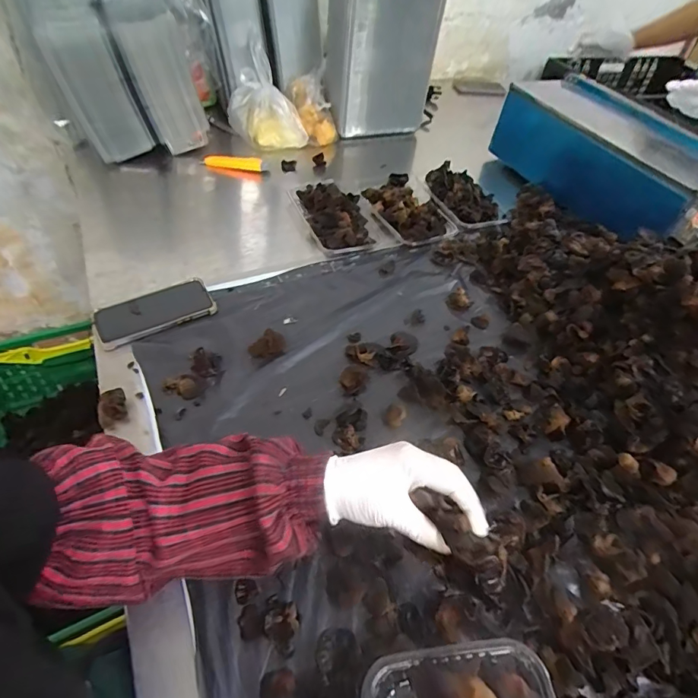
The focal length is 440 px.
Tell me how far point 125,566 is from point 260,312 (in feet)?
1.371

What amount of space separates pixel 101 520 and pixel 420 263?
2.115 ft

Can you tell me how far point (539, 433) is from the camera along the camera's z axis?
572mm

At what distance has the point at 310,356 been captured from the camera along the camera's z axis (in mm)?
633

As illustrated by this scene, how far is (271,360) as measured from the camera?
24.47 inches

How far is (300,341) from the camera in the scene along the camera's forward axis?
64.9 centimetres

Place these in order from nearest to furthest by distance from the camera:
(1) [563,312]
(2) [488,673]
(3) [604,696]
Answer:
(2) [488,673] < (3) [604,696] < (1) [563,312]

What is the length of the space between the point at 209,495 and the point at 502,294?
0.596 metres

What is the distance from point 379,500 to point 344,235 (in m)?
0.556

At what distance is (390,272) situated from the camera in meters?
0.782

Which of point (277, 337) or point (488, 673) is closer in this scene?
point (488, 673)

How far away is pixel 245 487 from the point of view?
0.342m

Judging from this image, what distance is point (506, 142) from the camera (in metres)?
1.066

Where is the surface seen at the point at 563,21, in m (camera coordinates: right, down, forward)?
(0.748, -1.140, 1.519)

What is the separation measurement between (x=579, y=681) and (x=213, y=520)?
0.354 meters

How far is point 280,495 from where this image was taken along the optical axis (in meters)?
0.329

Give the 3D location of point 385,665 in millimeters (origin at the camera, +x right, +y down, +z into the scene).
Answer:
(25, 220, 303)

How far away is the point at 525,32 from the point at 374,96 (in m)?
0.799

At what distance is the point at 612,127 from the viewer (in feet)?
3.265

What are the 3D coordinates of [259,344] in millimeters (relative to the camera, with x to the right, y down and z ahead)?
(-125, -6, 610)

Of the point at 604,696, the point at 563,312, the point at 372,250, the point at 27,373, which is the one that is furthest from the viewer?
the point at 27,373

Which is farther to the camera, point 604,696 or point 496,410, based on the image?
point 496,410

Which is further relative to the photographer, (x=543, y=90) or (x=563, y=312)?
(x=543, y=90)
